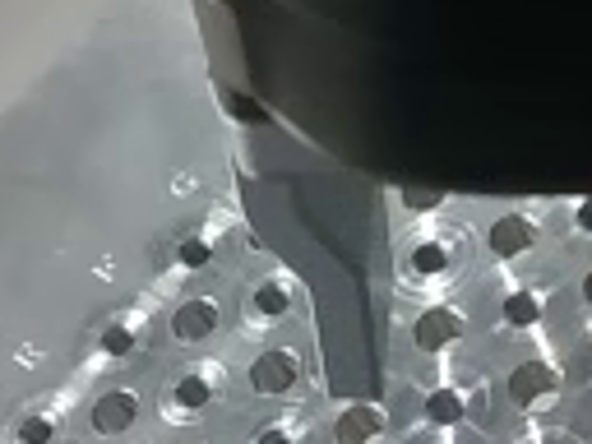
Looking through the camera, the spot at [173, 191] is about 26.2 centimeters away.
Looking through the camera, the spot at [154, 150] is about 26.9 centimeters away.
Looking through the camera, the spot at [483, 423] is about 20.9 centimeters away.
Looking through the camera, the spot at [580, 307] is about 21.3 centimeters away.
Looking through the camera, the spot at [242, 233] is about 25.0 centimeters away.
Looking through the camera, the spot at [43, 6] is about 144.6 centimeters away.
